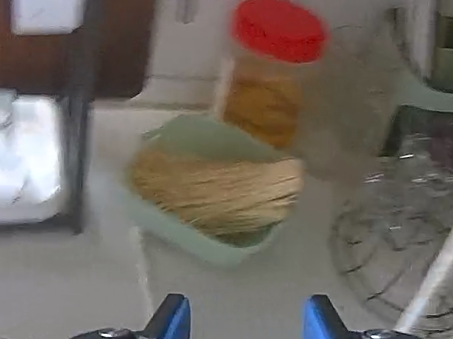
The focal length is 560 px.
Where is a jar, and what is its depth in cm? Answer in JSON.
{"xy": [276, 49], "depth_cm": 49.3}
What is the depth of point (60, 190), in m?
0.47
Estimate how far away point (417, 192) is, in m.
0.48
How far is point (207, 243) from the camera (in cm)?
43.8
